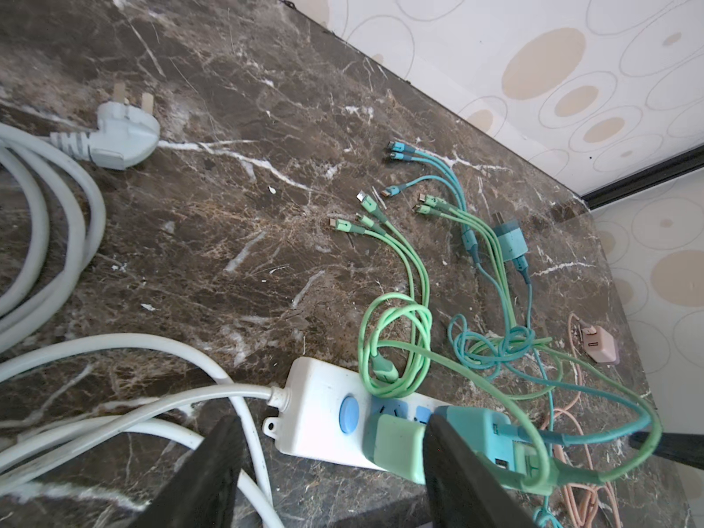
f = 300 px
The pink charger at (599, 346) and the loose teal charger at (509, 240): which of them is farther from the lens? The pink charger.
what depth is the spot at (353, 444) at Approx. 18.5 cm.
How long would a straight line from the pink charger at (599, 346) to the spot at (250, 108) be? Approx. 55.6 cm.
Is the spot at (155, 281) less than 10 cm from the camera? Nope.
